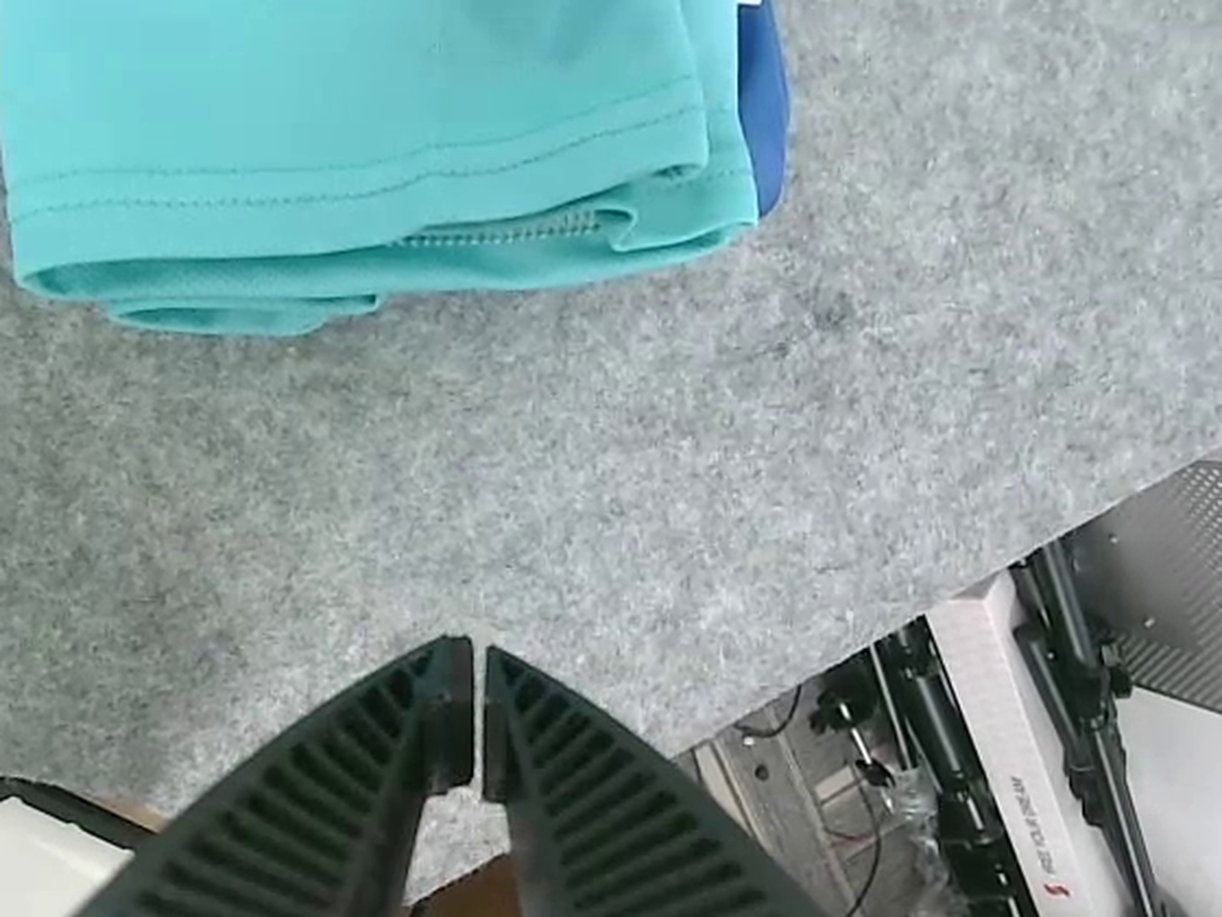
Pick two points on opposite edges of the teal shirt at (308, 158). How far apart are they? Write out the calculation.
True size ≈ 14.6 cm
Endpoints: (5, 158), (747, 158)
Size in pixels = 747 - 5 = 742 px
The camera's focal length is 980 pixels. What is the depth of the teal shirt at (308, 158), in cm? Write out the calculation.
Distance = focal length × true size / size in pixels = 980 × 14.6 / 742 = 19.3 cm
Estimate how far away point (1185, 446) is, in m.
0.336
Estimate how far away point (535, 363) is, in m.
0.272
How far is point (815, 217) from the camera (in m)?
0.288
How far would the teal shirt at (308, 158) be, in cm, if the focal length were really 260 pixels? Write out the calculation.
Distance = focal length × true size / size in pixels = 260 × 14.6 / 742 = 5.1 cm
